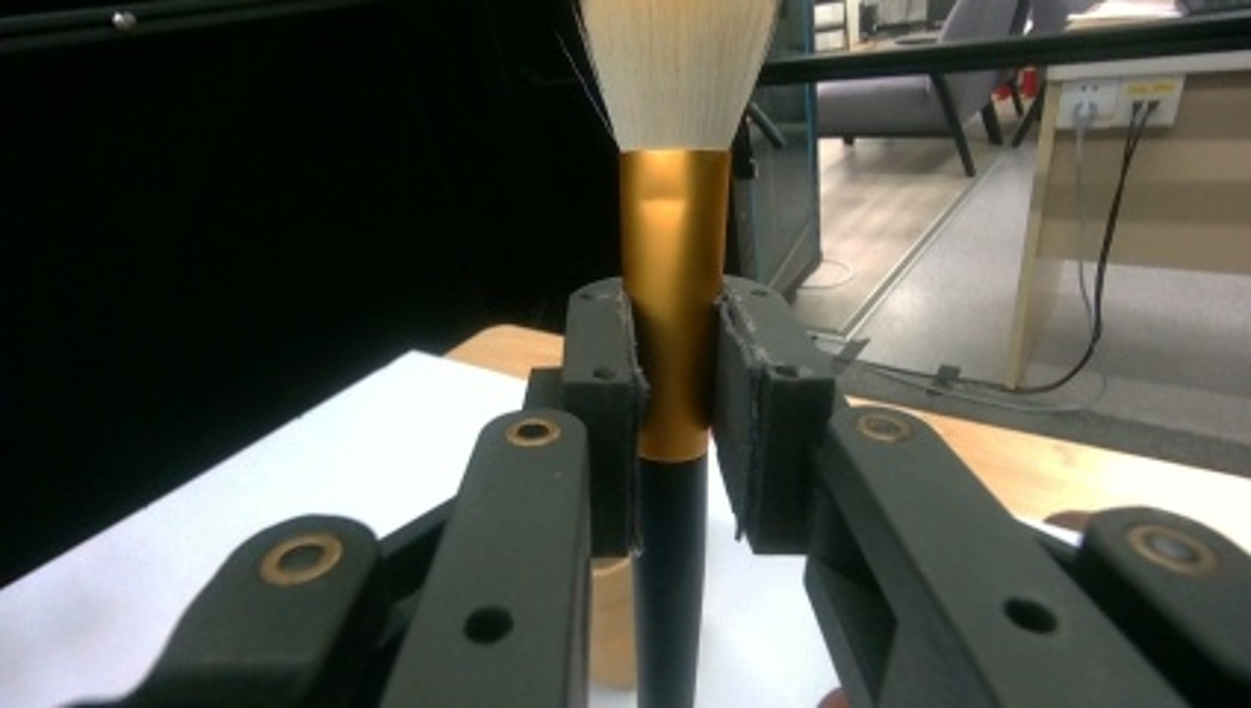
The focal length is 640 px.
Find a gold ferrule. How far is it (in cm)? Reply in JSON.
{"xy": [674, 181], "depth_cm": 9.3}
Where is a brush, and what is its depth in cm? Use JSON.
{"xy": [674, 51], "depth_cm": 8.8}
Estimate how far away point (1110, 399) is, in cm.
146.2
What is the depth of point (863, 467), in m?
0.067
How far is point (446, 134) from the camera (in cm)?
141.3
